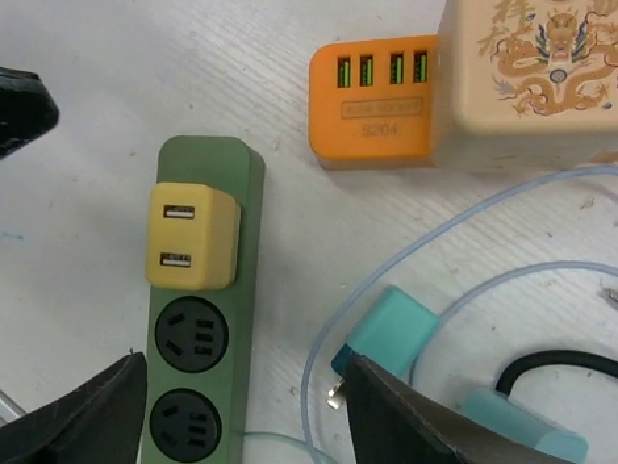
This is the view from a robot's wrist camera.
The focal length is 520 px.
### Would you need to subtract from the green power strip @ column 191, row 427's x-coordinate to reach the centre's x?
no

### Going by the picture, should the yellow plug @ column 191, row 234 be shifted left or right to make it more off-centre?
left

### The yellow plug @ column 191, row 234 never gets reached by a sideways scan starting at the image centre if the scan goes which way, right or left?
right

